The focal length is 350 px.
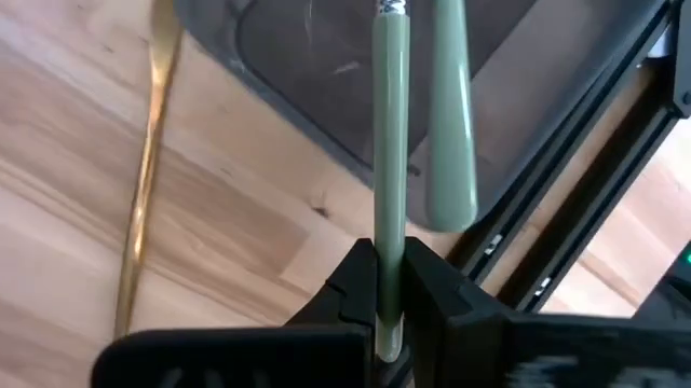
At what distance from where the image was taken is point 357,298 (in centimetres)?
6.8

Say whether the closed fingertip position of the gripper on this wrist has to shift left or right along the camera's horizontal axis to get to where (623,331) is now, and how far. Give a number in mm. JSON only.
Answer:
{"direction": "right", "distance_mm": 17}

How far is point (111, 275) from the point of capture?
192 millimetres

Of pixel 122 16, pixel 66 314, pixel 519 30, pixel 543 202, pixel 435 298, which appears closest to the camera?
pixel 435 298

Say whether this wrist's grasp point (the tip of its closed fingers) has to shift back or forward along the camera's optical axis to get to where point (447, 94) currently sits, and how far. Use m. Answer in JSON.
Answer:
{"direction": "forward", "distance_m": 0.038}

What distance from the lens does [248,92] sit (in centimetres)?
19.0

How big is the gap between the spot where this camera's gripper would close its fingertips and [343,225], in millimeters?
111

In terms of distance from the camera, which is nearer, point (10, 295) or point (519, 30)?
point (10, 295)

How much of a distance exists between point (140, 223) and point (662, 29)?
34.3 cm

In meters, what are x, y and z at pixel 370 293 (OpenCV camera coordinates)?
(0.004, 0.020, 0.070)

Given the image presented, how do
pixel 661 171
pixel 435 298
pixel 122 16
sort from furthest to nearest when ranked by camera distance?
pixel 661 171 > pixel 122 16 > pixel 435 298

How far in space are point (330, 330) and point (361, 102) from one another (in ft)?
0.60

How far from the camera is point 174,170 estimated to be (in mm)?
189

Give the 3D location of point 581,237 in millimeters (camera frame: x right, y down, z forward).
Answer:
(171, 32, 260)

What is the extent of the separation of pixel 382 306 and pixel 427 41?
0.548 feet

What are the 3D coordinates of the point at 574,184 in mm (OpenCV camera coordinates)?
(165, -8, 259)

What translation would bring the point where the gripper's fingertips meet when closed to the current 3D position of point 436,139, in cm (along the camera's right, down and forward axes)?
(2.5, -4.2, 3.7)

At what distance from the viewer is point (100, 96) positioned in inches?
6.83

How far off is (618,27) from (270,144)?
0.24 meters

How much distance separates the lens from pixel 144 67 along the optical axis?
17.5 cm

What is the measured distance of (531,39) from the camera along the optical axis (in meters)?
0.22

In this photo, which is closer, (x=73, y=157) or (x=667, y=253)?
(x=73, y=157)

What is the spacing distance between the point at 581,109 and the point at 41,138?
1.048 feet

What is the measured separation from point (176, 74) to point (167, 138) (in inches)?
1.30

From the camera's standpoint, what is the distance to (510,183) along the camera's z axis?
24.1 centimetres

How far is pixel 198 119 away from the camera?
186 millimetres

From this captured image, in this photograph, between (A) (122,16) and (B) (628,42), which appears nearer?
(A) (122,16)
